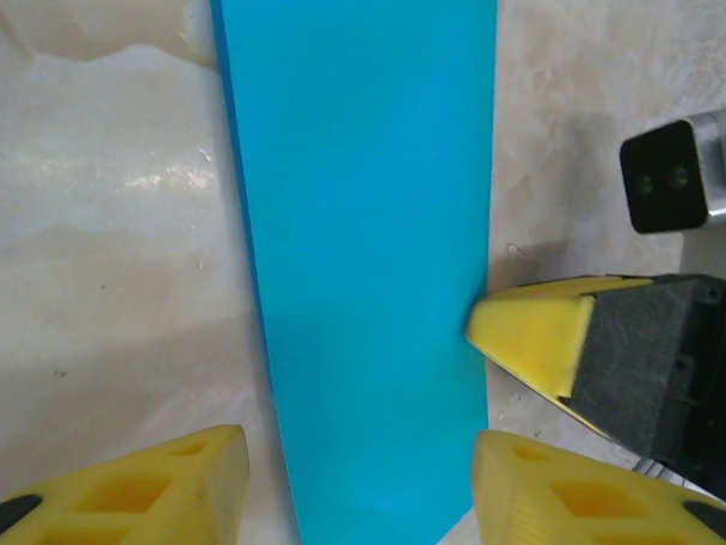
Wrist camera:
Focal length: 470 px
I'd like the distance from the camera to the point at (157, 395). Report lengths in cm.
Roughly 10.0 centimetres.
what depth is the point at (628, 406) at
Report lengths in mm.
I'd say 150 millimetres.
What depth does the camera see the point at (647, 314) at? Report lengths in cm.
It's about 15.0 centimetres away.
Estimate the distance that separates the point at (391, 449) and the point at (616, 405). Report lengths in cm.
Best guess: 7.4 centimetres.
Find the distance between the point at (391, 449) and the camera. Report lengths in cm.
I'd estimate 15.8 centimetres.
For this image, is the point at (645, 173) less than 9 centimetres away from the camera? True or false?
false
